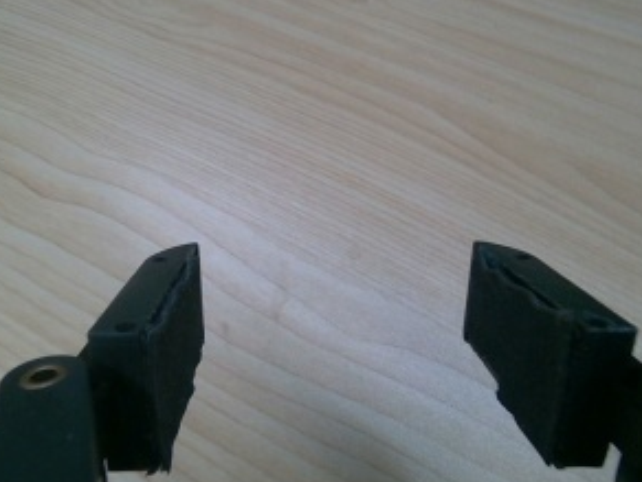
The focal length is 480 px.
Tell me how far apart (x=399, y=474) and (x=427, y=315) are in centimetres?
5.0

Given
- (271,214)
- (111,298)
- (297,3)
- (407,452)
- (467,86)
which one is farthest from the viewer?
(297,3)

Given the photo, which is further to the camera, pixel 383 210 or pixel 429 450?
pixel 383 210

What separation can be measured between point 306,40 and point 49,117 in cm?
12.8

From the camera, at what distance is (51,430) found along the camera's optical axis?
5.3 cm

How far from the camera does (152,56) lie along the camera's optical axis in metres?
0.232

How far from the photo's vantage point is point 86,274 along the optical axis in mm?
163

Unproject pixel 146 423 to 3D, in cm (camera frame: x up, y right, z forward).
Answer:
(-2.6, -2.5, 6.8)

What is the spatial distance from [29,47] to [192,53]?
0.275 feet

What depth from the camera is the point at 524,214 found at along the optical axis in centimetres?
18.6

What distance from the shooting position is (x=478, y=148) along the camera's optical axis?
0.669 ft

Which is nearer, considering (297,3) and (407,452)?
(407,452)

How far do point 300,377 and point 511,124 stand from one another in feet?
0.476

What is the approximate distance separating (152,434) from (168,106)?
0.174 meters

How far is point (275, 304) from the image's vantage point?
16.0 cm

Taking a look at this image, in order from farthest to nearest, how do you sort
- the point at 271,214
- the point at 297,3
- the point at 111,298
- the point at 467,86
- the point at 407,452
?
the point at 297,3 → the point at 467,86 → the point at 271,214 → the point at 111,298 → the point at 407,452

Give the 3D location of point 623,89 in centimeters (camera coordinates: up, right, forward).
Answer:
(7.1, 14.0, 22.9)

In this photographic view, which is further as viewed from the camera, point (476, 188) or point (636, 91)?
point (636, 91)

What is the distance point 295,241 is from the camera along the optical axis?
174 millimetres

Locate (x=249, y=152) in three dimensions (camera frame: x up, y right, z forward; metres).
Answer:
(0.037, -0.030, 0.197)

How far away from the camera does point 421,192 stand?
0.622 ft

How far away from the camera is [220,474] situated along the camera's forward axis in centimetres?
13.0

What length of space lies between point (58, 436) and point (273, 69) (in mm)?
206
